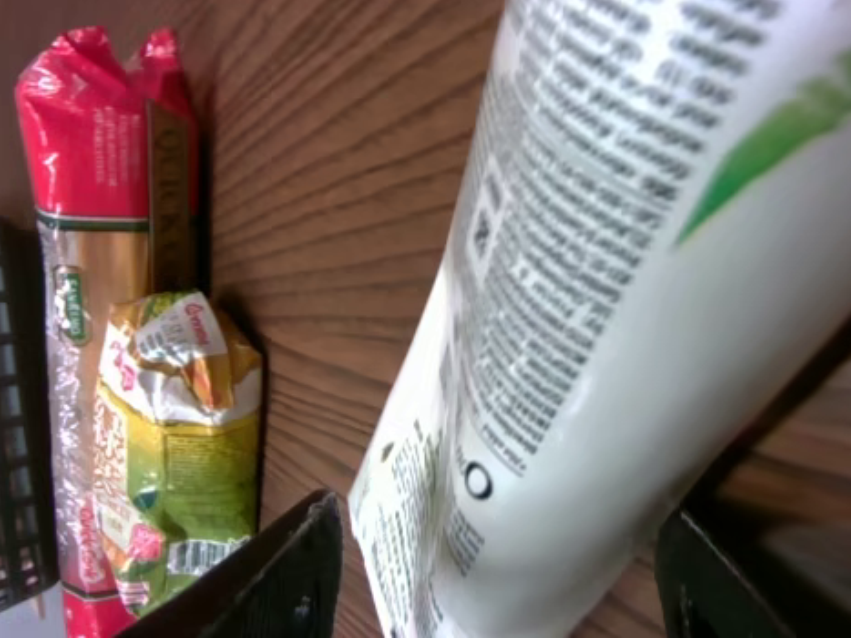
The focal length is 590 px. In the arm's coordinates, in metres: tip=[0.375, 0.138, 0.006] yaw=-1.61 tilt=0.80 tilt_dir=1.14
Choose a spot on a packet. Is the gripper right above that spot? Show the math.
Packet: pixel (179, 391)
Where the gripper would land: (589, 476)
Offset right in the image ≈ -0.152 m
Offset up in the image ≈ -0.010 m (measured parallel to the ground, though from here the point appears above the landing spot)
Image right, in the arm's axes = (cos(yaw), sin(yaw)) = (cos(-1.61), sin(-1.61)) = (-0.039, -0.999)
Image up, in the arm's axes = (-sin(yaw), cos(yaw)) = (0.999, -0.039)
Move = offset right × image right + offset up × image up = -0.152 × (-0.039, -0.999) + (-0.010) × (0.999, -0.039) = (-0.004, 0.152) m
Goal = tip + move = (0.375, 0.138) + (-0.004, 0.152) = (0.371, 0.290) m
Length of the move = √((-0.004)² + 0.152²) = 0.152 m
Lined up (within 0.02 m)? 0.152 ≥ 0.02, so no
